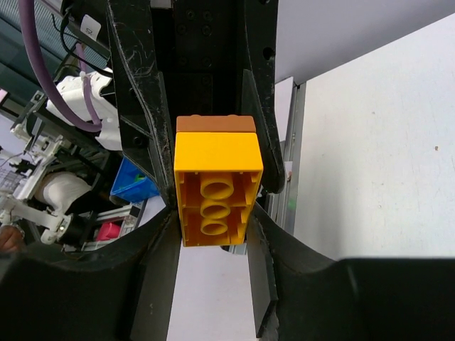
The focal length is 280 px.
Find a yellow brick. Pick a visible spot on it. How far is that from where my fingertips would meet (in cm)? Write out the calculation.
Where the fingertips would meet: pixel (215, 205), depth ≈ 14.9 cm
Yellow brick: pixel (217, 171), depth ≈ 10.0 cm
Ahead = object depth − fingertip depth = 10.0 − 14.9 = -4.9 cm
Right of the fingertips ≈ 0.3 cm
Down from the fingertips ≈ -1.8 cm
Total distance = √(ahead² + right² + down²) = √((-4.9)² + 0.3² + (-1.8)²) = 5.2 cm
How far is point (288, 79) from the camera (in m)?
0.66
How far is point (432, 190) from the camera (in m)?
0.35
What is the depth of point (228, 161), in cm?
10.1
